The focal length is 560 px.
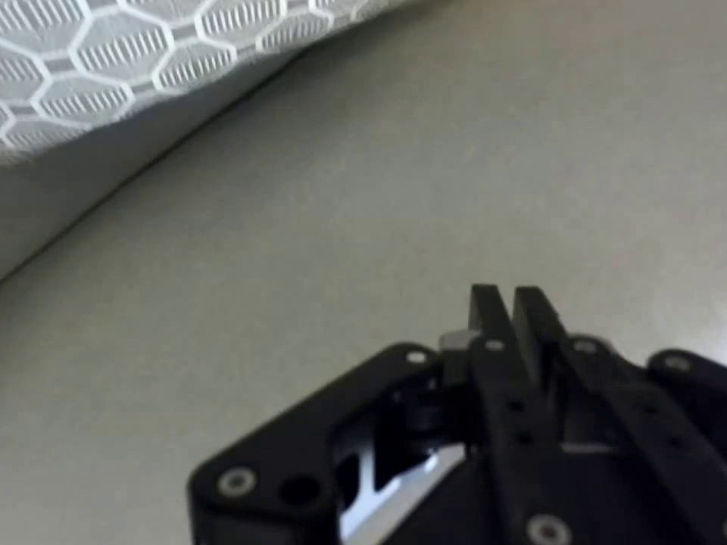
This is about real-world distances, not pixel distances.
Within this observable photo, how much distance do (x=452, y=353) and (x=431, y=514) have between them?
0.175 feet

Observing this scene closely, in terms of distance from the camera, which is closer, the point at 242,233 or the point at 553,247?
the point at 553,247

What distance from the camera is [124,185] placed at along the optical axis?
1.589ft

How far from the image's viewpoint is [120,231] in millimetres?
465

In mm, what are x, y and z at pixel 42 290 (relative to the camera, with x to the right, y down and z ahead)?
(-267, 15, 481)

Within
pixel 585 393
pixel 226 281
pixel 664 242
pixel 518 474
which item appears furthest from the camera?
pixel 226 281

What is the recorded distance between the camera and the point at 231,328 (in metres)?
0.407

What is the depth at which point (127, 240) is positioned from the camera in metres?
0.459

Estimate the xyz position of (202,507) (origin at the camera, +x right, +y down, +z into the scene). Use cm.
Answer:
(-2.3, 3.3, 8.1)

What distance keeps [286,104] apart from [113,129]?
13.4 cm

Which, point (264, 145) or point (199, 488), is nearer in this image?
point (199, 488)

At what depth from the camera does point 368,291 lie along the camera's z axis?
0.375m

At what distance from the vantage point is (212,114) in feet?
1.541

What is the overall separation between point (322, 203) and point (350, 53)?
0.130m

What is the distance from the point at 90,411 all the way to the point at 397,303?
24.9 centimetres

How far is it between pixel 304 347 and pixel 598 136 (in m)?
0.239

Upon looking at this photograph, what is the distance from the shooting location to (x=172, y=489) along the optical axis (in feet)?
1.311

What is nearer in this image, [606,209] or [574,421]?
[574,421]

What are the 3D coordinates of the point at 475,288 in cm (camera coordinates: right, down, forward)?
(3.3, 0.5, 16.3)

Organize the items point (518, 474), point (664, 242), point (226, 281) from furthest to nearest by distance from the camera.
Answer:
point (226, 281) > point (664, 242) > point (518, 474)

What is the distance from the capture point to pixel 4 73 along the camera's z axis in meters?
0.313

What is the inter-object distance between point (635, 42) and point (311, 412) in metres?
0.369

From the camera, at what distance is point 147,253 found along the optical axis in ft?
1.465
